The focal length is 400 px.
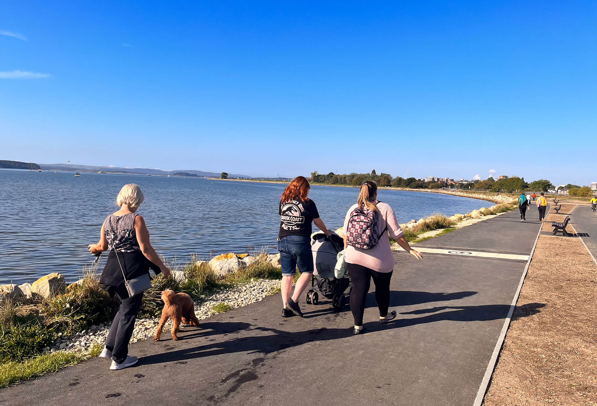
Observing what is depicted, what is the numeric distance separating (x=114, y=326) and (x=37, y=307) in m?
2.04

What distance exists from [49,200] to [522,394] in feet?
147

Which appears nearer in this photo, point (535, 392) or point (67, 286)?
point (535, 392)

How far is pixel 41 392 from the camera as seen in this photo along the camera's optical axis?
3.49m

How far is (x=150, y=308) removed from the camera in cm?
573

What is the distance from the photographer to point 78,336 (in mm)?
4871

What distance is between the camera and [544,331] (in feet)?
17.6

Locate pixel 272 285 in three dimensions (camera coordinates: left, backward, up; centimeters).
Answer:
(50, -760, -159)

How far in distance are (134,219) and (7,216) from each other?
27705mm

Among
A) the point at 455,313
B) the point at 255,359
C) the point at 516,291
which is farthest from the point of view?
the point at 516,291

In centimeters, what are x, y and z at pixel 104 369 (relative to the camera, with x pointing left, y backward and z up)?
(194, -397, -167)

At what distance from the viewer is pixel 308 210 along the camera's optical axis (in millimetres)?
5262

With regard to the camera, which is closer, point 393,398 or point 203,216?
point 393,398

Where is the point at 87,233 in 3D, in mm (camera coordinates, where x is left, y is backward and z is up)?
(10373, -19500, -1487)

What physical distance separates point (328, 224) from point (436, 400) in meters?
24.7

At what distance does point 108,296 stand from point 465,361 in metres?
4.76

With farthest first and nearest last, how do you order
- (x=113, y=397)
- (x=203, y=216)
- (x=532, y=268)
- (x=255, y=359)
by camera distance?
(x=203, y=216)
(x=532, y=268)
(x=255, y=359)
(x=113, y=397)

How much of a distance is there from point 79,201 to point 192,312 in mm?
41245

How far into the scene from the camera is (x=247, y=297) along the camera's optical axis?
675 cm

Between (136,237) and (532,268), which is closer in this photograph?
(136,237)

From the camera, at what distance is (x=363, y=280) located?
4.95 metres

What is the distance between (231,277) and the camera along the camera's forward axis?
818cm

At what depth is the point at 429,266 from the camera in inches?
381
